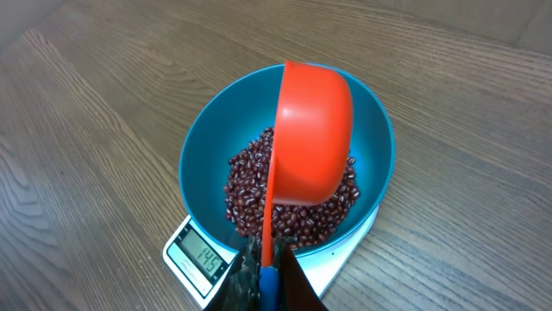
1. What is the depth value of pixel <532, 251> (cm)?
About 22.8 centimeters
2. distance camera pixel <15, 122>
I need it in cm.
About 49.9 centimeters
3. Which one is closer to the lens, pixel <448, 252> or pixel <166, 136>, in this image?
Pixel <448, 252>
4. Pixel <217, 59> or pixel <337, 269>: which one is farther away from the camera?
Pixel <217, 59>
